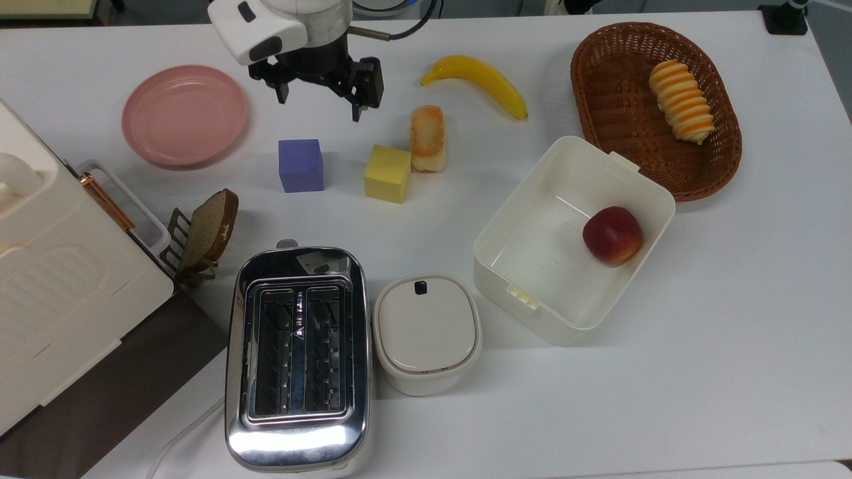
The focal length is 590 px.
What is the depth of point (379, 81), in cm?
66.7
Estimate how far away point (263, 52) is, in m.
0.538
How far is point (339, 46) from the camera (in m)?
0.590
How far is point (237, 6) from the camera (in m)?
0.529
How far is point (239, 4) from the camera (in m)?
0.529
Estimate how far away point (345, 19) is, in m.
0.553
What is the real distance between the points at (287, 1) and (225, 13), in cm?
6.7
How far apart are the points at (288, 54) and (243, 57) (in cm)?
6.5
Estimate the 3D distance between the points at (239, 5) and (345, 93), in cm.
16.1
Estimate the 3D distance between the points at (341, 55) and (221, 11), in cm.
12.4
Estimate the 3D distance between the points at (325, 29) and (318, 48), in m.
0.034
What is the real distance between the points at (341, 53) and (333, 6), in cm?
8.4
